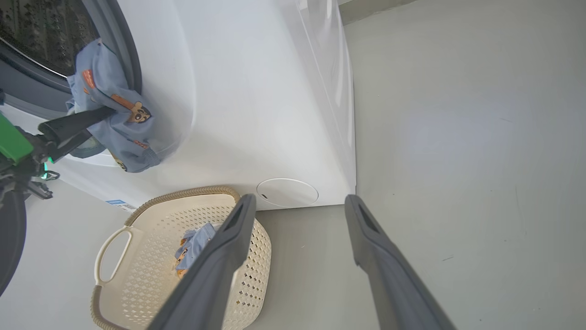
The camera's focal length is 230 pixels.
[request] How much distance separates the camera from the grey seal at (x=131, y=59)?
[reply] Roughly 226 millimeters.
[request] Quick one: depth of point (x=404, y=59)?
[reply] Estimated at 581 millimeters.
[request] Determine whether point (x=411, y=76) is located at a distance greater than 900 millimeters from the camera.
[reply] no
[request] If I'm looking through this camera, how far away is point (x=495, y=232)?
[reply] Depth: 315 millimeters.
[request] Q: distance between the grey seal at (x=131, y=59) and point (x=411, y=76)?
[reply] Roughly 562 millimeters in a straight line.
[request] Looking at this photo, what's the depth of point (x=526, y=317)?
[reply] Close to 252 millimeters.
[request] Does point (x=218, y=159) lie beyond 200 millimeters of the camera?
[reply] yes
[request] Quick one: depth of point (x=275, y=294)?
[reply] Looks like 386 millimeters.
